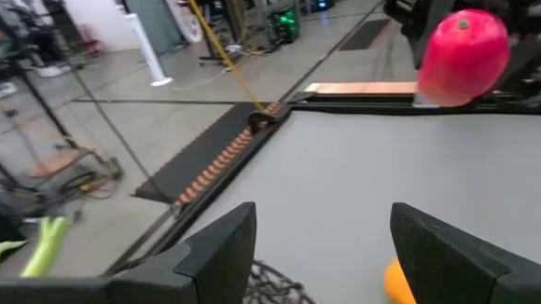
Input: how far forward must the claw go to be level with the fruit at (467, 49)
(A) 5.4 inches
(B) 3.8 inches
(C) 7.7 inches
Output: A
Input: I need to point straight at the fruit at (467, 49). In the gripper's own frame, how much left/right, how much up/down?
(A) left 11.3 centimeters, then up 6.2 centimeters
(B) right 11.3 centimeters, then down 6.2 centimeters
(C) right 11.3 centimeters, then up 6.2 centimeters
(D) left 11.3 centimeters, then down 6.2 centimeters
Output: C
